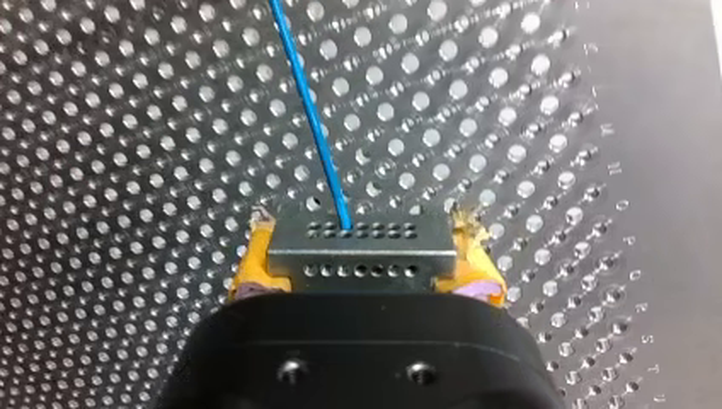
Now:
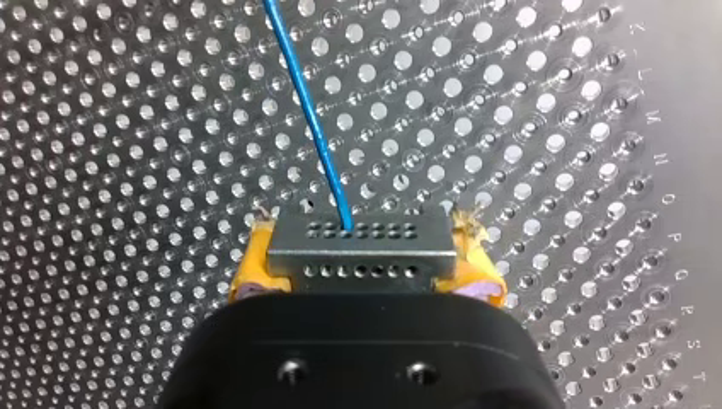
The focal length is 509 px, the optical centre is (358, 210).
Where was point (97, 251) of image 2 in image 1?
[83, 253]
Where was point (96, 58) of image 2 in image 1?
[80, 70]
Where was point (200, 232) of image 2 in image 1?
[182, 236]
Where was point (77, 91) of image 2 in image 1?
[62, 100]
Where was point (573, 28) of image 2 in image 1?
[531, 46]
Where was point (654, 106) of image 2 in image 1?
[608, 119]
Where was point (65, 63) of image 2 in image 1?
[50, 74]
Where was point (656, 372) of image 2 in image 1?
[614, 365]
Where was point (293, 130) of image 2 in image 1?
[271, 139]
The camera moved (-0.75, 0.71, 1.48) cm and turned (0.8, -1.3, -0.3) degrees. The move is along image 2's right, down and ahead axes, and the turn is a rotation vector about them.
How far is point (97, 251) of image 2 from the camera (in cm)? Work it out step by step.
Match in image 1: (83, 253)
Lens distortion: small
Without the rotation = (83, 253) rotated by (-0.8, 1.3, 0.3) degrees = (97, 258)
Shift in y = 258 - 251 = 7 px, too small to triangulate
Depth by eye: about 36.7 cm
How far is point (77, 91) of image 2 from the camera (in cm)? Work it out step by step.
Match in image 1: (62, 100)
Lens distortion: small
Without the rotation = (62, 100) rotated by (-0.8, 1.3, 0.3) degrees = (79, 107)
Shift in y = 107 - 91 = 16 px
Pixels from centre = 107 - 210 = -103 px
Depth = (focal length * move down - pixels from centre * move ahead) / shift = (509 * 0.71 - (-103) * 1.48) / 16 = (361.39 - (-152.44)) / 16 = 513.83 / 16 = 32.1 cm
